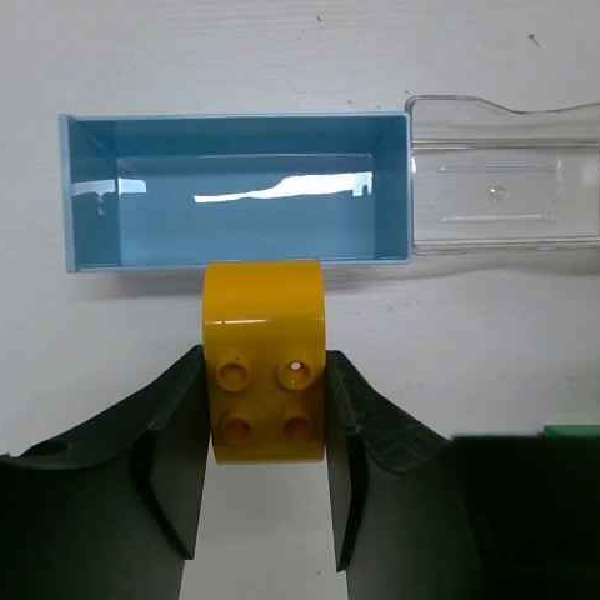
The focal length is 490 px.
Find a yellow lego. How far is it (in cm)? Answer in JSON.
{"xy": [264, 334], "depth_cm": 12.6}
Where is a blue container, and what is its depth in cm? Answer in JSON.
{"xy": [166, 193], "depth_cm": 30.3}
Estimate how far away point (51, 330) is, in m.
0.306
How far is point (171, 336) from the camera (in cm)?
31.1
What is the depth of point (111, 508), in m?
0.065
